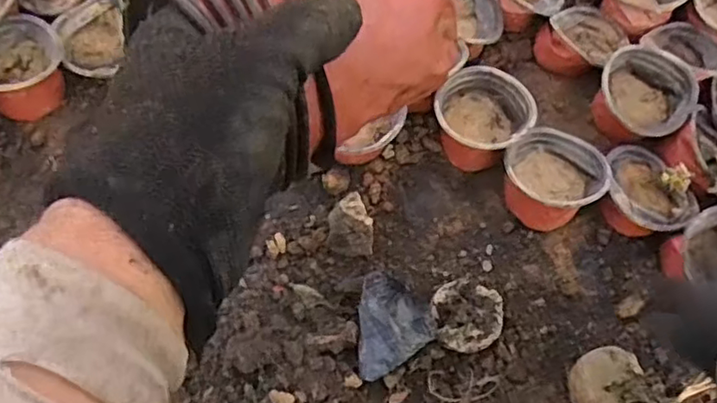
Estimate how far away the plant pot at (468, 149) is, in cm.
66.3
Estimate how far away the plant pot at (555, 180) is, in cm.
64.3
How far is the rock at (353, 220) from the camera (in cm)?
61.4
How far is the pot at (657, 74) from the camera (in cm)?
68.5
